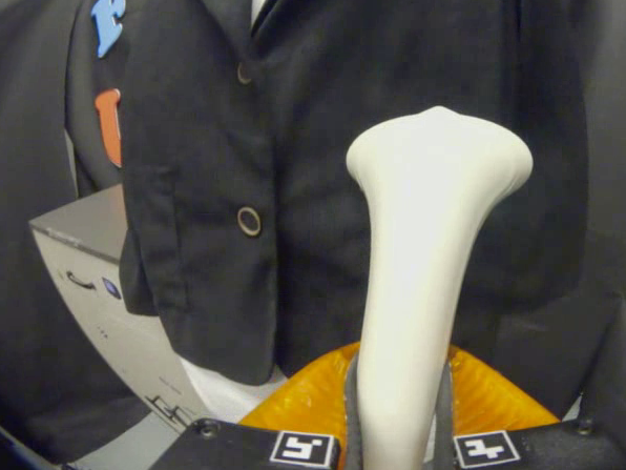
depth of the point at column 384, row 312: 4.5 inches
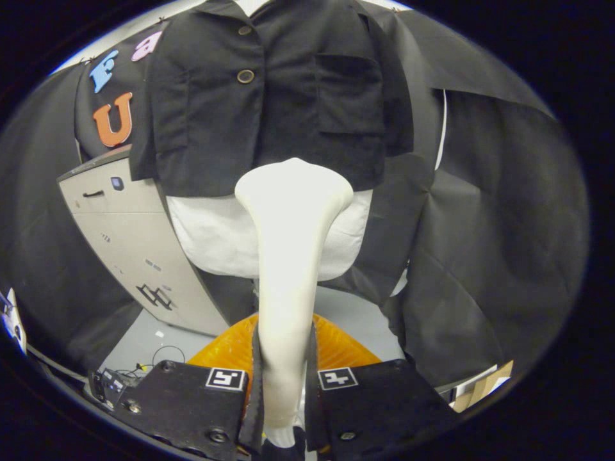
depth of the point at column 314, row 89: 7.8 inches
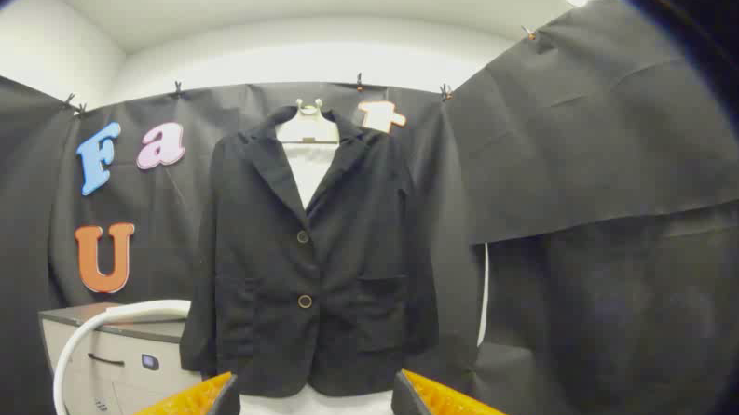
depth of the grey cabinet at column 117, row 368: 14.5 inches
